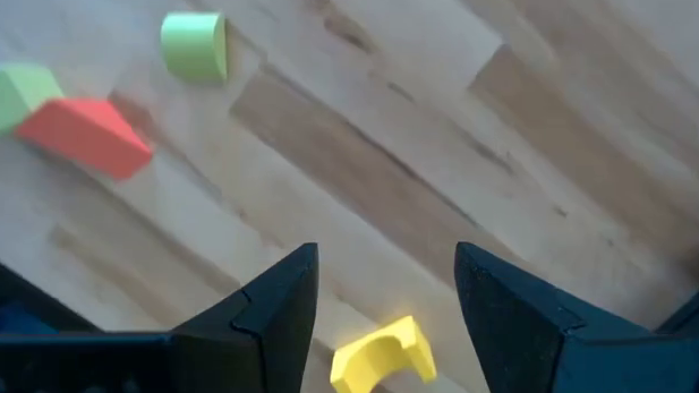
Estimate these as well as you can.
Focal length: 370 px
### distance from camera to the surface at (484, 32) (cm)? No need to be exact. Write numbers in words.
twenty centimetres

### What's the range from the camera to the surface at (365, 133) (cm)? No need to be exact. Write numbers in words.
twenty-two centimetres

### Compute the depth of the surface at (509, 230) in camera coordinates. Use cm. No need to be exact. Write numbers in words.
twenty-three centimetres

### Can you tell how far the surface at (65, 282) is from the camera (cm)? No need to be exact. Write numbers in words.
twenty-six centimetres

